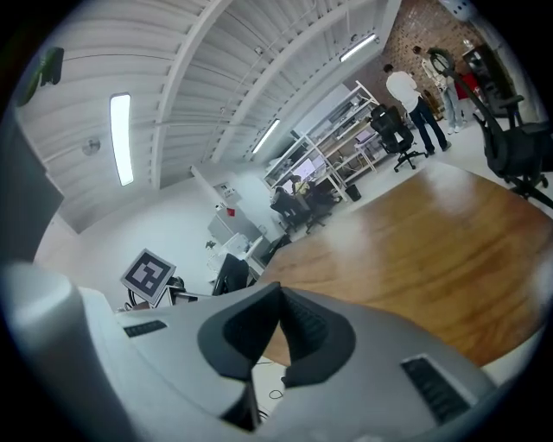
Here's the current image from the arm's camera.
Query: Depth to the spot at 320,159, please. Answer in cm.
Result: about 262.1 centimetres
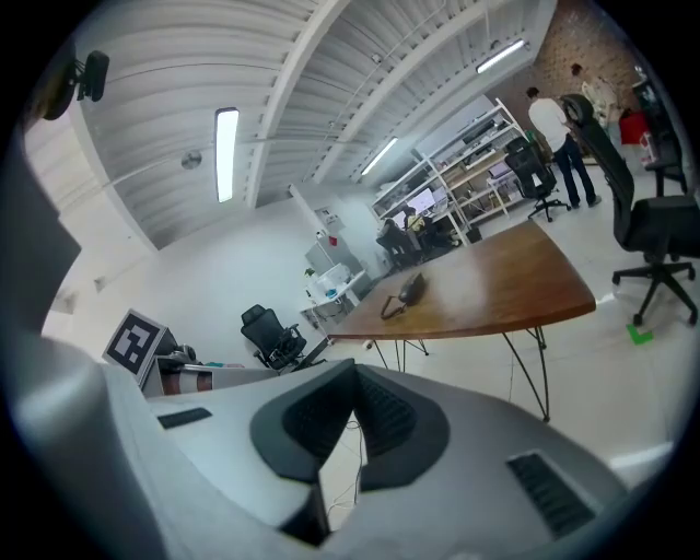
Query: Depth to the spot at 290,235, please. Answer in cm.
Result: about 268.4 centimetres
